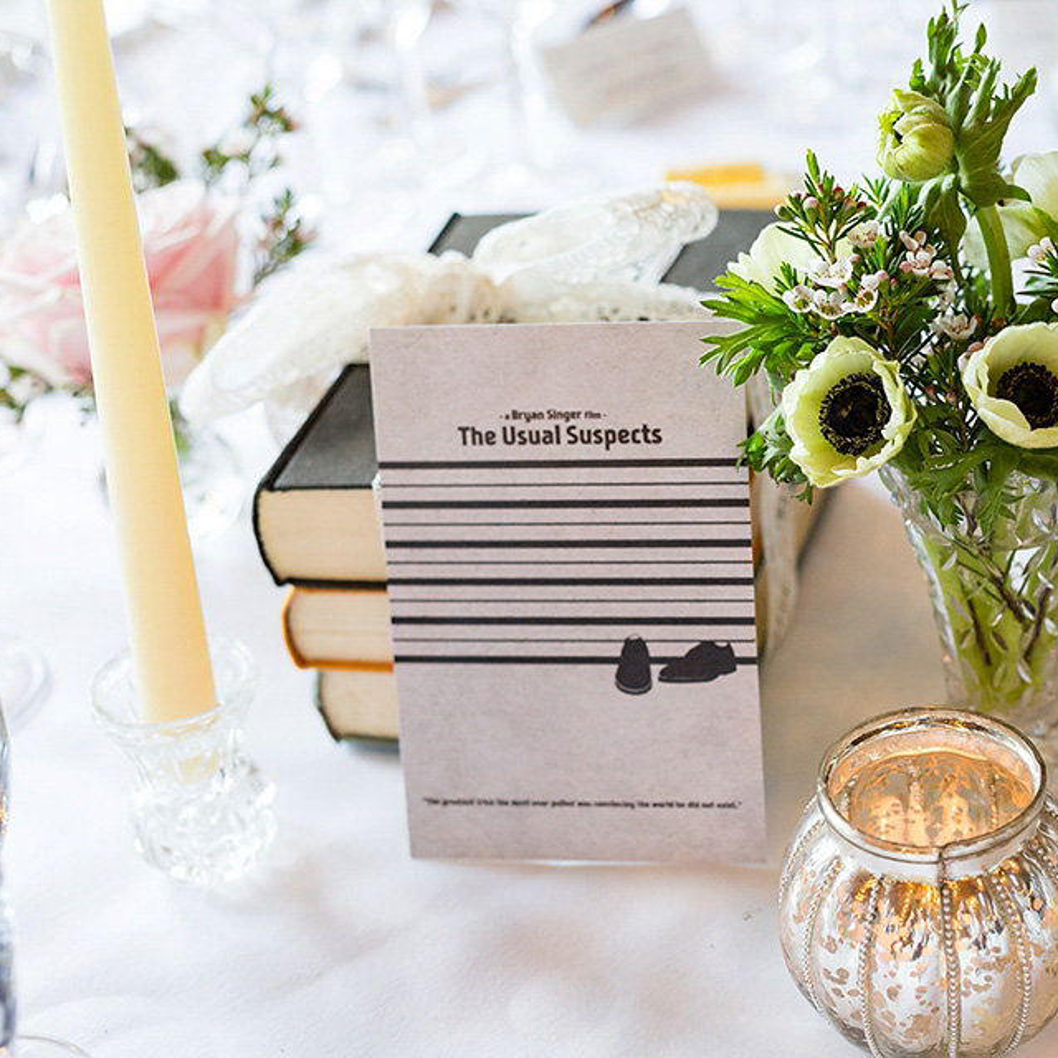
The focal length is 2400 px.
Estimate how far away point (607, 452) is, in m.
0.80
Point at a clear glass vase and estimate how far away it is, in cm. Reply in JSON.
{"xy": [1007, 617], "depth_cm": 80.7}
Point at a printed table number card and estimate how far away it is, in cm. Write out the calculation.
Location: (569, 590)
Endpoints: (529, 328), (614, 858)
Apparent size = √((614 - 529)² + (858 - 328)²) = 537 px
Real size ≈ 18.1 cm
Depth = focal length × real size / apparent size = 2400 × 18.1 / 537 = 80.9 cm
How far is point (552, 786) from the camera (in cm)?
82.6
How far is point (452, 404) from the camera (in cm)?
79.9
